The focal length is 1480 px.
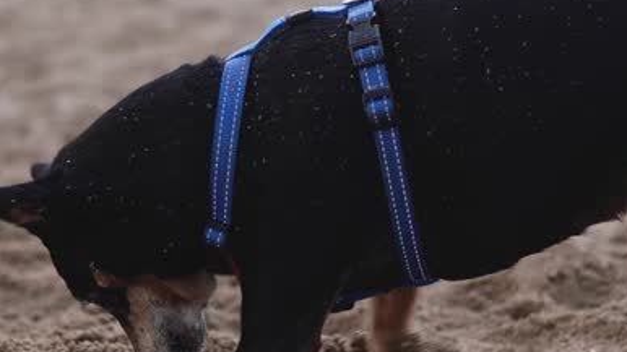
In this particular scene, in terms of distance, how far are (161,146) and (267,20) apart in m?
7.67

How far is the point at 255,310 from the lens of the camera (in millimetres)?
4001

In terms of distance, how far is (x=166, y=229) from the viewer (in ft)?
13.8

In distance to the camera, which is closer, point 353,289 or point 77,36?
point 353,289

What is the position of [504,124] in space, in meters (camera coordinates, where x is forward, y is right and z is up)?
(3.94, 0.51, 0.14)

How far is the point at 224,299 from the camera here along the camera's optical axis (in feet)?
20.3

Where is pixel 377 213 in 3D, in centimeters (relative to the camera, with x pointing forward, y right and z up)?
(401, 17, -10)

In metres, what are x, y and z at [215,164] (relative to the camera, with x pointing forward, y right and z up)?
(4.06, -0.27, 0.03)

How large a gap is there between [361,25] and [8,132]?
5732mm

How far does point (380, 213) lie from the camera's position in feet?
13.2

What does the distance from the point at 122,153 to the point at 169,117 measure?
0.17 meters

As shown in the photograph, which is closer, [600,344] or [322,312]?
[322,312]

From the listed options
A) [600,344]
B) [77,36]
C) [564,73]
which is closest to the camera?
[564,73]

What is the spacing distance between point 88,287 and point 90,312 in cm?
135

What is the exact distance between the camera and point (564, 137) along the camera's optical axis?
12.9 ft

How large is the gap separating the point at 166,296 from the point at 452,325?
5.50 ft

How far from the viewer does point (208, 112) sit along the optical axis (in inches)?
164

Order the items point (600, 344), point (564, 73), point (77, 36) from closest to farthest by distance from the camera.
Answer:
point (564, 73), point (600, 344), point (77, 36)

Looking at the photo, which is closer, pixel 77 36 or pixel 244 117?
pixel 244 117

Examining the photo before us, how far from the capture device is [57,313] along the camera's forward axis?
6078 millimetres

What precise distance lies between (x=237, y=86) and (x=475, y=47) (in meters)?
0.67

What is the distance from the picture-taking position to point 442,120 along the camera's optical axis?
3.96 m

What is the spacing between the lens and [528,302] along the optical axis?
19.3 feet
